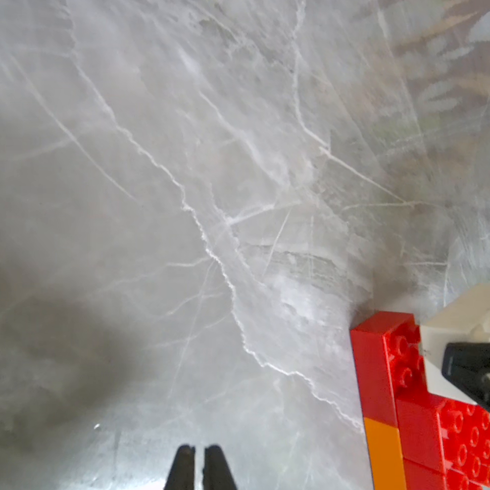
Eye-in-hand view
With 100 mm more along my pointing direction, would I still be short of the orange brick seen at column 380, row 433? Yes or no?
No.
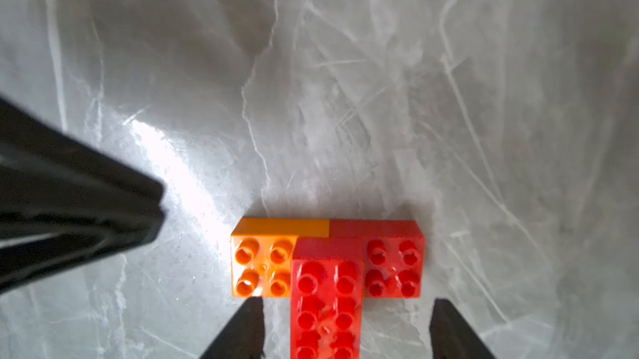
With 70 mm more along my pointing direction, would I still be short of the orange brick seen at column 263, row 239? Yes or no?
No.
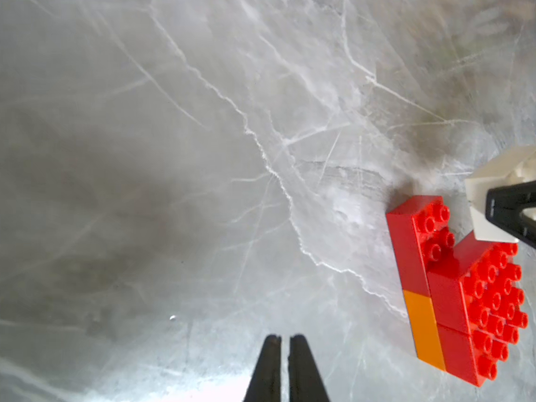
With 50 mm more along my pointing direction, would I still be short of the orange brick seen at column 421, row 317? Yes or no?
Yes.
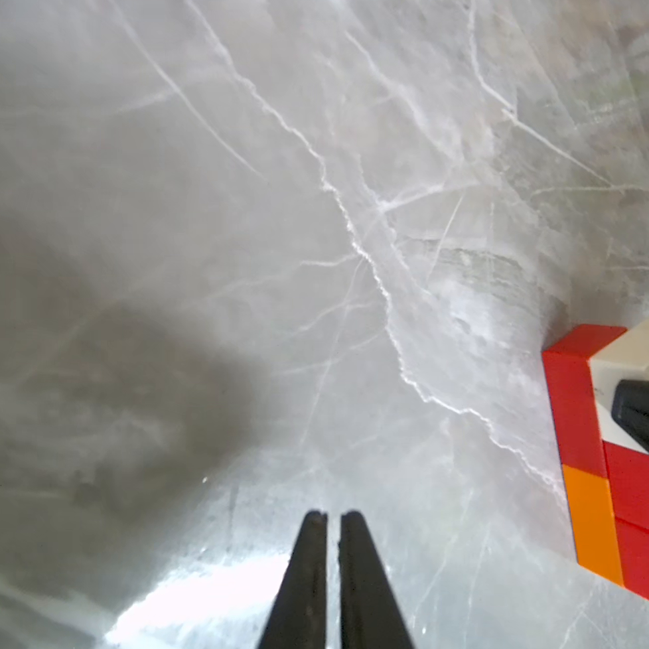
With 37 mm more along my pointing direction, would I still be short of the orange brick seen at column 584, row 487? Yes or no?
Yes.
